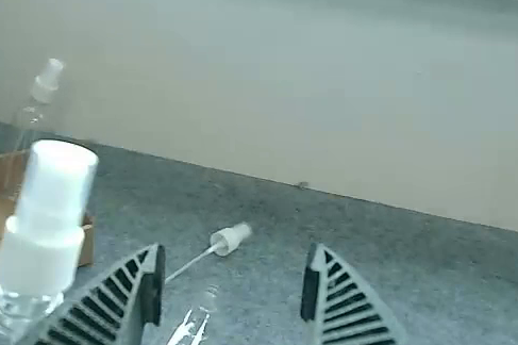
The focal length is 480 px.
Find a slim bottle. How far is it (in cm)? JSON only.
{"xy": [29, 117], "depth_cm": 45.6}
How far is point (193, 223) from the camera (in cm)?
47.1
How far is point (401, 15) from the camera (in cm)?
44.9
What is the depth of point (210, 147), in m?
0.572
